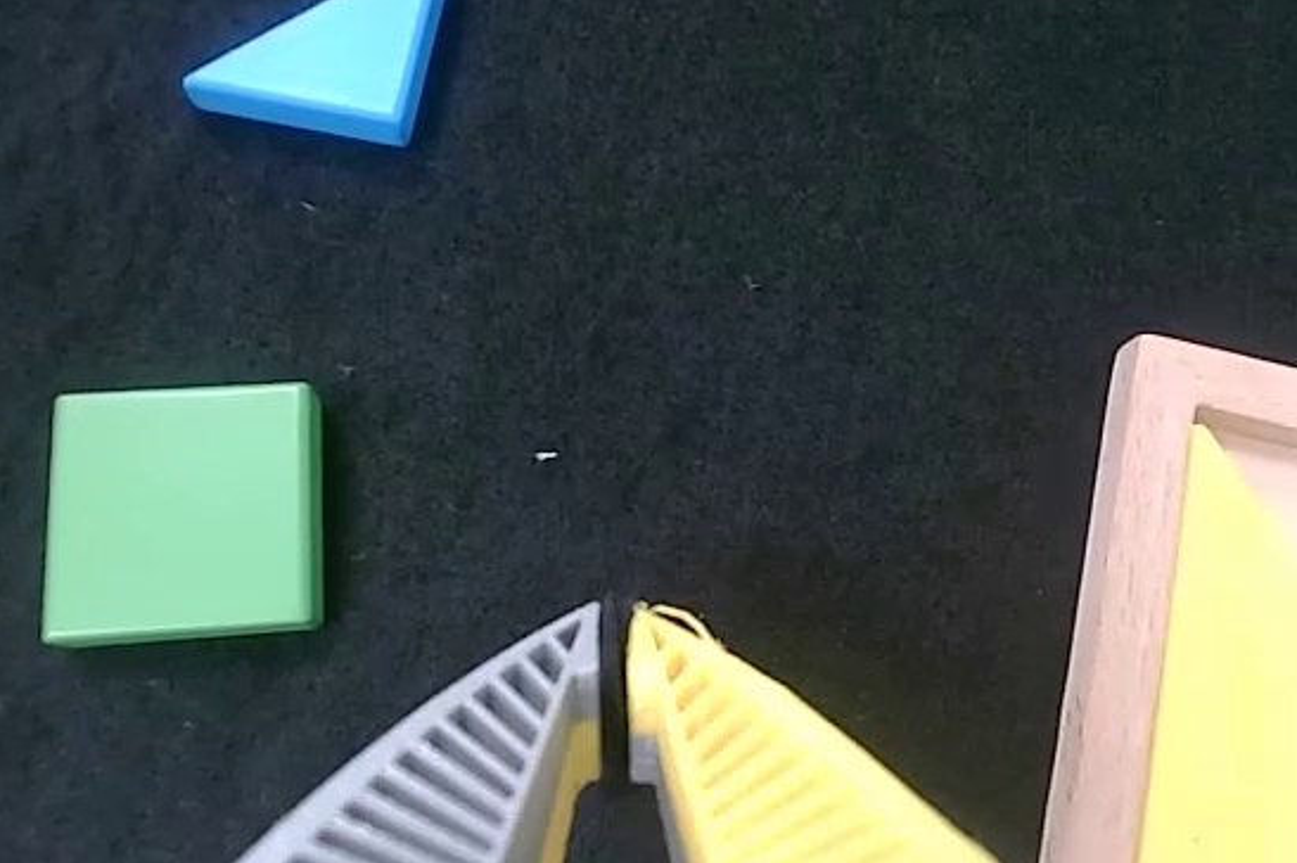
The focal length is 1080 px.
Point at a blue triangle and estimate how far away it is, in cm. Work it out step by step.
Pixel: (342, 58)
Edges: (310, 8), (385, 146)
Apparent size = √((385 − 310)² + (146 − 8)²) = 157 px
Actual size ≈ 2.5 cm
Depth = focal length × actual size / apparent size = 1080 × 2.5 / 157 = 17.2 cm
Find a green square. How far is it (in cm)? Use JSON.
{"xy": [186, 513], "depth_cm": 15.1}
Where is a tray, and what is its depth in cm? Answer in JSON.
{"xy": [1103, 655], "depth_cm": 16.1}
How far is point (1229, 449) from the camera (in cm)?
17.2
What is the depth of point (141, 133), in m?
0.173
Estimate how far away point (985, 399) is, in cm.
17.1
